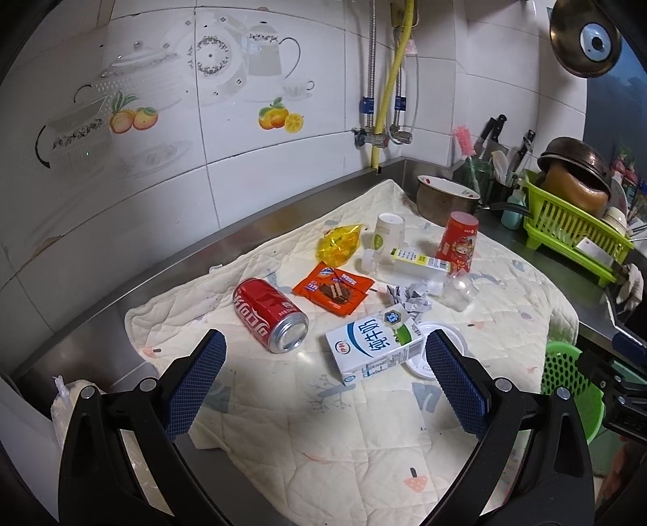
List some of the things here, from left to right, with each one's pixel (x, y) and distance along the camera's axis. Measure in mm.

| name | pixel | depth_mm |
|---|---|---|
| red soda can | [272, 318] | 295 |
| yellow plastic wrapper | [337, 245] | 462 |
| orange snack wrapper | [339, 292] | 389 |
| white milk carton | [365, 347] | 277 |
| quilted white cloth | [383, 448] | 214 |
| white paper cup | [389, 234] | 448 |
| crumpled paper | [414, 298] | 353 |
| white plastic lid | [418, 365] | 302 |
| metal pot | [437, 197] | 570 |
| red soda can | [456, 246] | 403 |
| white plastic bottle | [512, 220] | 613 |

